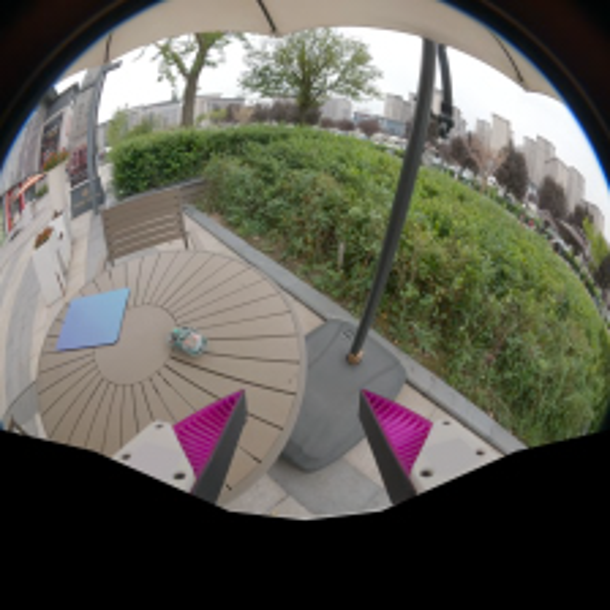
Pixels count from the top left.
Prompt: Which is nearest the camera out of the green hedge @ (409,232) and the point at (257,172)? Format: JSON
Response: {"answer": "green hedge @ (409,232)"}

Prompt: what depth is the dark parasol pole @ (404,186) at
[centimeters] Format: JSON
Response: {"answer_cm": 61.5}

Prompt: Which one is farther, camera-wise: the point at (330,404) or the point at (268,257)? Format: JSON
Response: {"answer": "point at (268,257)"}

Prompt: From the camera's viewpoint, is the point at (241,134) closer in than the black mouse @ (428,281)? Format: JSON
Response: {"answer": null}

